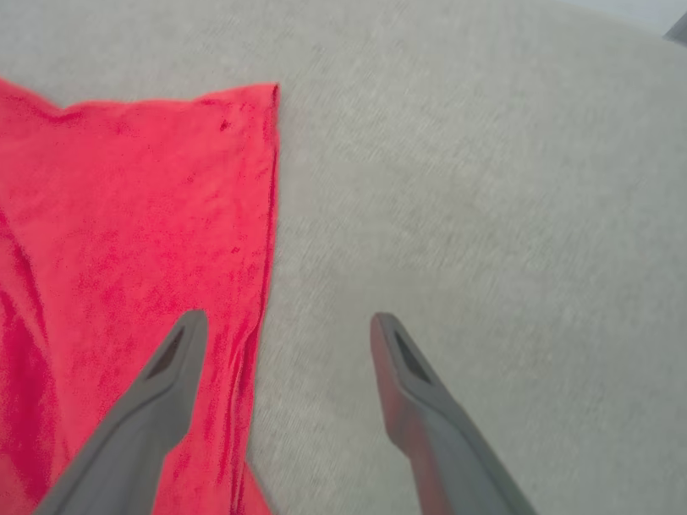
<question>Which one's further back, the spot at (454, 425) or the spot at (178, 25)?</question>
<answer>The spot at (178, 25), I'd say.</answer>
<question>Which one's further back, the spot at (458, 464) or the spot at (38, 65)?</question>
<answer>The spot at (38, 65), I'd say.</answer>
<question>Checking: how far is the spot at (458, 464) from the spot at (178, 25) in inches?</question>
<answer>It's about 12.0 inches.</answer>
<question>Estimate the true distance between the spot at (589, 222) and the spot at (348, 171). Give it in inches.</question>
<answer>5.5 inches or so.</answer>
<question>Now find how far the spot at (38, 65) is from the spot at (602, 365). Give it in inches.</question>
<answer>approx 15.2 inches</answer>
